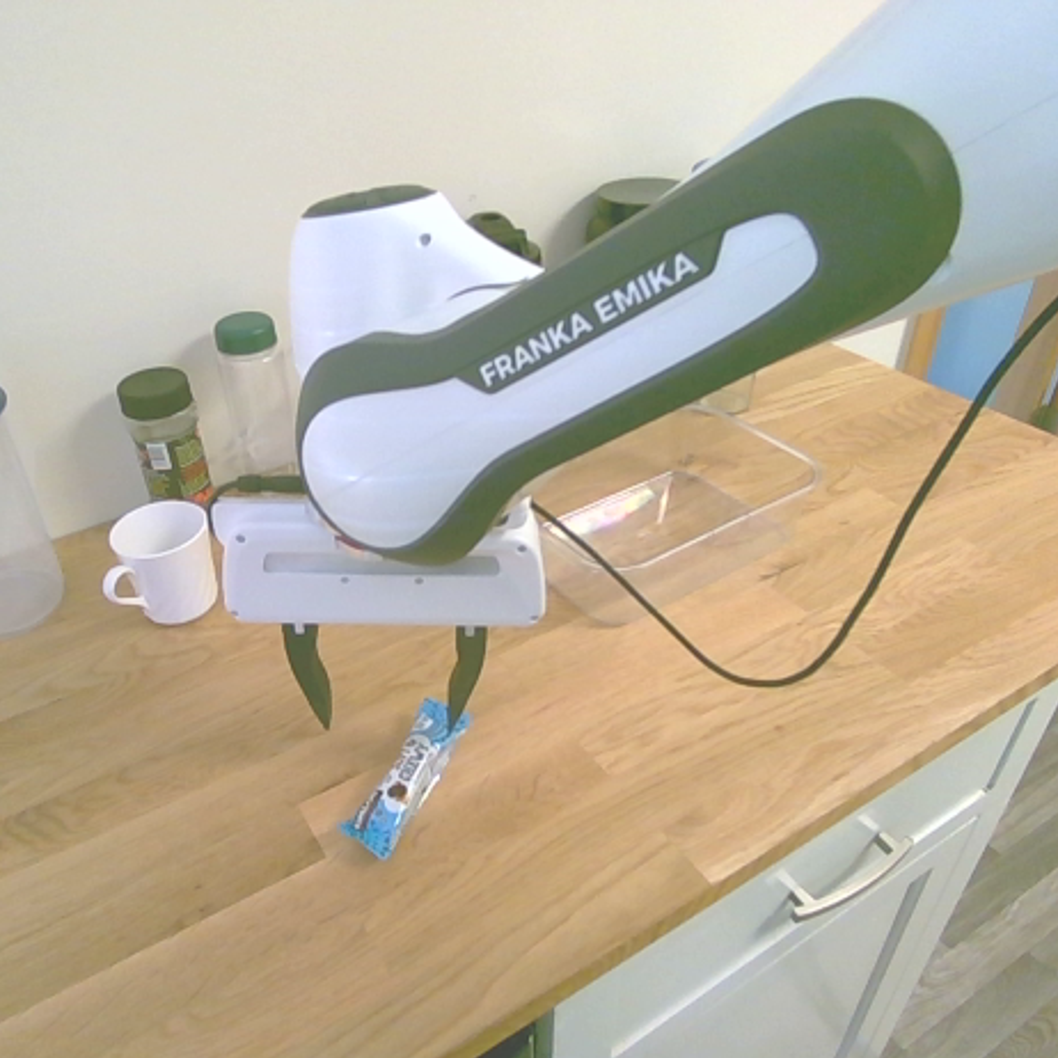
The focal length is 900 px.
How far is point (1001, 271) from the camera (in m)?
0.265
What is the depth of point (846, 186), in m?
0.245
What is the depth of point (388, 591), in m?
0.546
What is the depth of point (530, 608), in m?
0.546
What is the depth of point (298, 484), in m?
0.526
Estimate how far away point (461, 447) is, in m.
0.328
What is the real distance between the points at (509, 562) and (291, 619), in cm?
14.2
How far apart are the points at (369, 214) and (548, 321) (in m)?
0.156
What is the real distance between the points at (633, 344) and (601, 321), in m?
0.013
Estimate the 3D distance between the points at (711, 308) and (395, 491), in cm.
13.1
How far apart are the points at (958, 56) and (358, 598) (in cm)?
39.5
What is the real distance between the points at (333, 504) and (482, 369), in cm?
8.9
